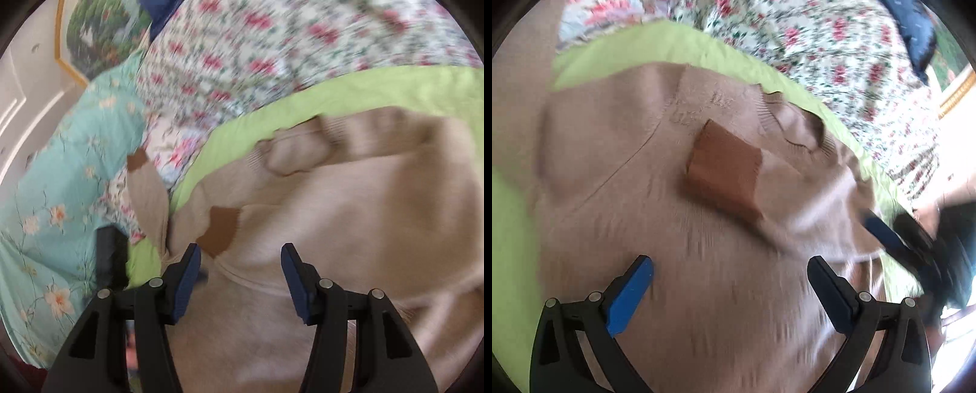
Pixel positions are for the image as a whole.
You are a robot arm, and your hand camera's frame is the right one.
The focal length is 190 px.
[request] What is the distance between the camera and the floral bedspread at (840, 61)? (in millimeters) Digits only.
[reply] 246
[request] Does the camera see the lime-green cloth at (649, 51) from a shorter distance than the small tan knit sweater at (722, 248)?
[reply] No
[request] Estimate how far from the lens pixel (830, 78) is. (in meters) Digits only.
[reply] 0.288
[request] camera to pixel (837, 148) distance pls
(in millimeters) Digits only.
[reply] 257
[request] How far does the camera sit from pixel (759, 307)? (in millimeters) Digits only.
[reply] 114
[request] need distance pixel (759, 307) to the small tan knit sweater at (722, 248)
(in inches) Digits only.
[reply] 2.0
